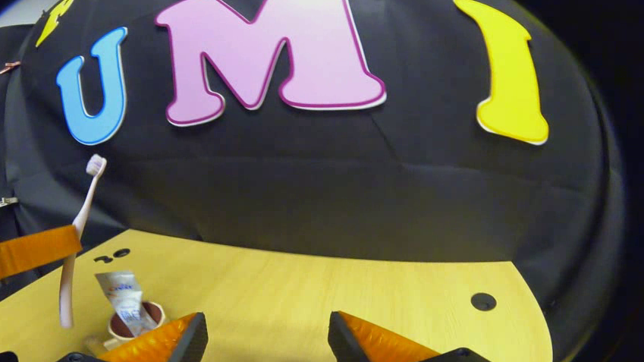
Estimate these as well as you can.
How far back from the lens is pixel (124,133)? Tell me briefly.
40.8cm.

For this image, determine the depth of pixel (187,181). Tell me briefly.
45.6cm, roughly.

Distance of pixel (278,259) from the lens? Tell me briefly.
49.1cm.

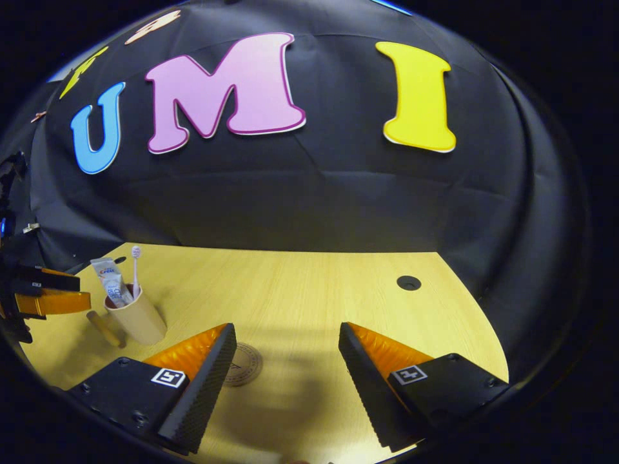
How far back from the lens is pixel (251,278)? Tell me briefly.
43.4cm.

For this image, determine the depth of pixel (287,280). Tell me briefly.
42.6cm, roughly.

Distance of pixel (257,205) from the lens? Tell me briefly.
46.1cm.

